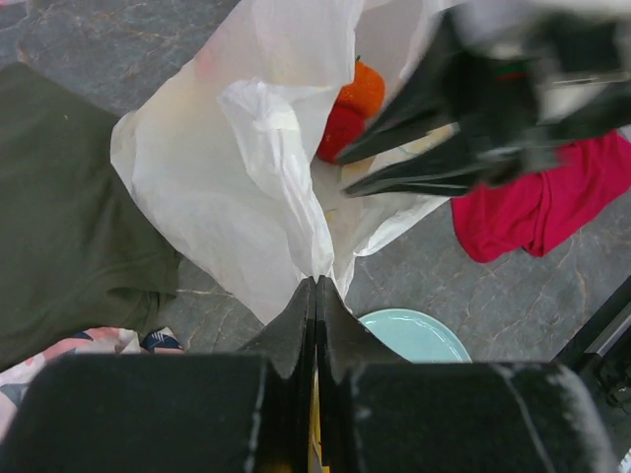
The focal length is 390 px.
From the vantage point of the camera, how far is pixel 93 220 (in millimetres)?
360

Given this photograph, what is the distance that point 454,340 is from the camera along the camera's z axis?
18.13 inches

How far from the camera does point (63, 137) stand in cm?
37.1

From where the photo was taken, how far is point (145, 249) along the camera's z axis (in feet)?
1.197

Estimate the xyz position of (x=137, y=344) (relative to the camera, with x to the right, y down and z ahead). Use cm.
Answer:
(-16.1, 9.4, 33.6)

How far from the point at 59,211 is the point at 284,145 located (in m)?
0.310

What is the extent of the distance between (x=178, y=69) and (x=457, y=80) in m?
0.387

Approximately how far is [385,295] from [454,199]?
0.169 meters

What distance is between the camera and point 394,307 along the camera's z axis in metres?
0.462

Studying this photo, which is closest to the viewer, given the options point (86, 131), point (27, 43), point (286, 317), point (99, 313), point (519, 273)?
point (286, 317)

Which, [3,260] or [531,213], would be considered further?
[531,213]

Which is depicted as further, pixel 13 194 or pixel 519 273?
pixel 519 273

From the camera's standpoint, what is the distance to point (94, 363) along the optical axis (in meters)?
0.033

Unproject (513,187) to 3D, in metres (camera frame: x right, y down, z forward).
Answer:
(0.261, -0.068, 0.522)

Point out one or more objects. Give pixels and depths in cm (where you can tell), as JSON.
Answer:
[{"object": "plastic bag", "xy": [246, 187]}, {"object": "orange fruit", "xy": [362, 91]}, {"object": "red fruit", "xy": [339, 133], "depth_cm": 40.4}, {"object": "dark green cloth", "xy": [70, 217], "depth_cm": 35.5}]

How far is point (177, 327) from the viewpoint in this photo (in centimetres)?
38.9

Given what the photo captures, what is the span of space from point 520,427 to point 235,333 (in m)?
0.398

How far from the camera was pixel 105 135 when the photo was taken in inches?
15.52
